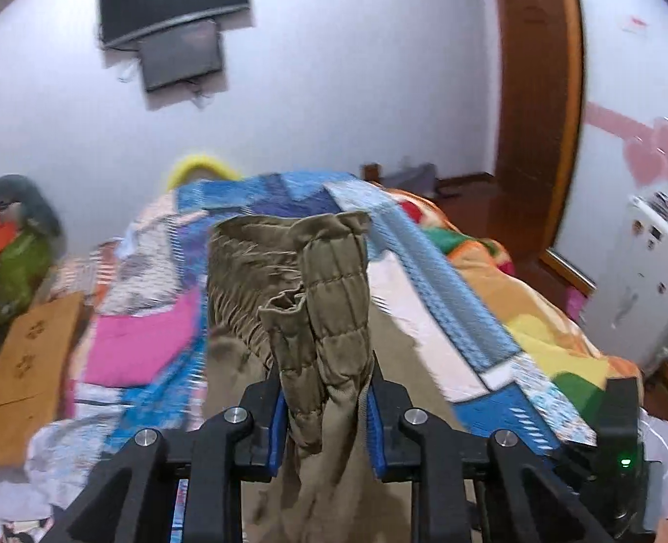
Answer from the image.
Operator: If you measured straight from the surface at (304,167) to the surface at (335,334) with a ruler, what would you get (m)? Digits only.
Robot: 1.632
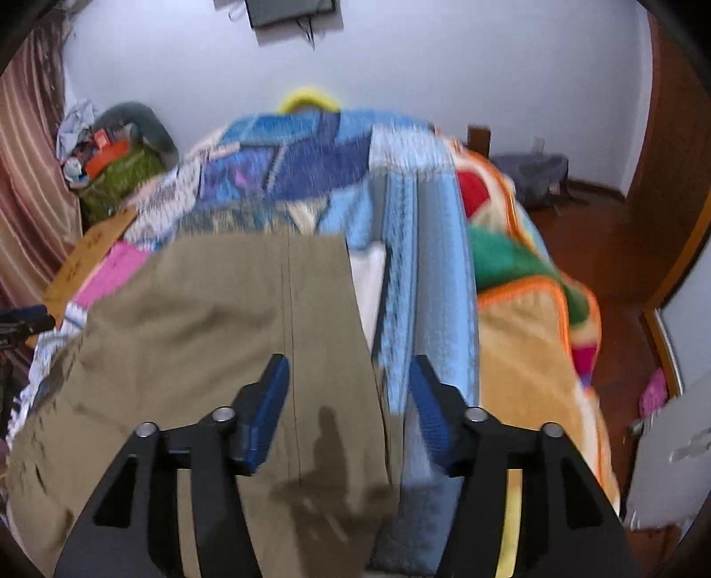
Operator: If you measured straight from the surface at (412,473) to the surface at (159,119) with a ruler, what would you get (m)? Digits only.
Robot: 1.871
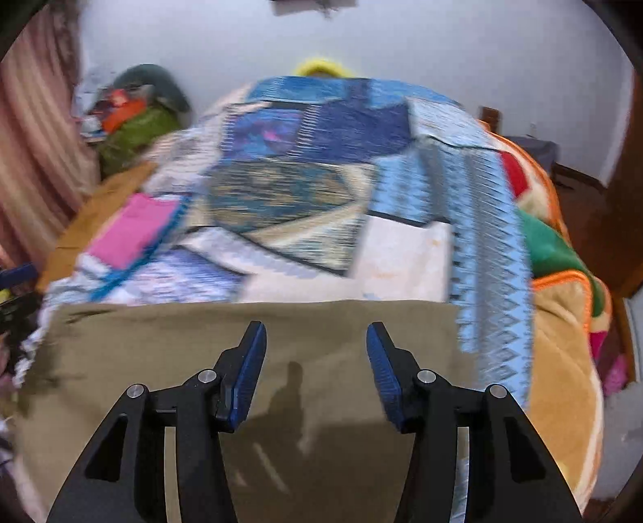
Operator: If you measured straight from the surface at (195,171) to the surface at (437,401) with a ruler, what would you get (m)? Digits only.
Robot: 0.551
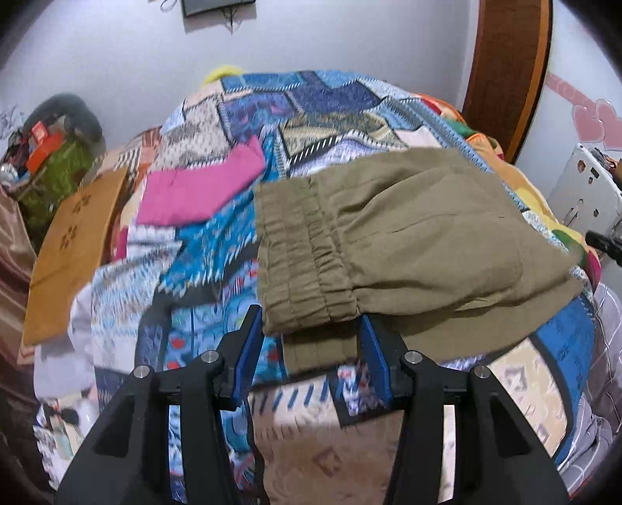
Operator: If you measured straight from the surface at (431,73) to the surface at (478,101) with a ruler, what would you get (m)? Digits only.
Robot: 0.542
